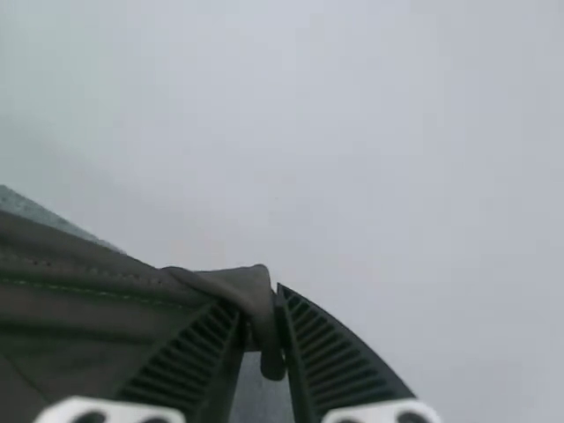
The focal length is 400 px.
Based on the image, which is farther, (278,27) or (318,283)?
(318,283)

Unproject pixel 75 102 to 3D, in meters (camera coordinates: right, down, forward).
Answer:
(-0.152, -0.077, 0.281)

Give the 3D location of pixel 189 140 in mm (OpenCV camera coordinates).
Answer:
(-78, -55, 304)

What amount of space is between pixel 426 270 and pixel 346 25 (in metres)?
0.209

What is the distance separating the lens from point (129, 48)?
0.872 ft

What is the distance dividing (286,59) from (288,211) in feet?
0.398

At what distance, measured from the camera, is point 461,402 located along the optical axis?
44.5 cm

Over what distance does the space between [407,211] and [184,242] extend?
200mm

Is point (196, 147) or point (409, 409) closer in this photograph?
point (409, 409)

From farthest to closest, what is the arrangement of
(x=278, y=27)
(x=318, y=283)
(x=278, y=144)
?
(x=318, y=283) → (x=278, y=144) → (x=278, y=27)

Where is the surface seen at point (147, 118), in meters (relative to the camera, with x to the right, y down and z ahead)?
(-0.105, -0.069, 0.293)

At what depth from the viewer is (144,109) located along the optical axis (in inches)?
11.35

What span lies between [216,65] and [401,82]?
0.131m

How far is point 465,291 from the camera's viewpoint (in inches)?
14.07

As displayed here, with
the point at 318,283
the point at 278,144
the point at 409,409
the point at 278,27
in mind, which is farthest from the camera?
the point at 318,283

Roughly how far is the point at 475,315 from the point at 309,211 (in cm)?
18.8

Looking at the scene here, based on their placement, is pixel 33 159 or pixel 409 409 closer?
pixel 409 409

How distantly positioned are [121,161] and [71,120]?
0.147 feet

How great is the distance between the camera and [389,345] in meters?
0.407

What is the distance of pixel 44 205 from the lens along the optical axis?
347 mm

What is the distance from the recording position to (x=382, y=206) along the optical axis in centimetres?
32.0

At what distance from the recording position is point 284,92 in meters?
0.288

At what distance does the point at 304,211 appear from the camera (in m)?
0.334
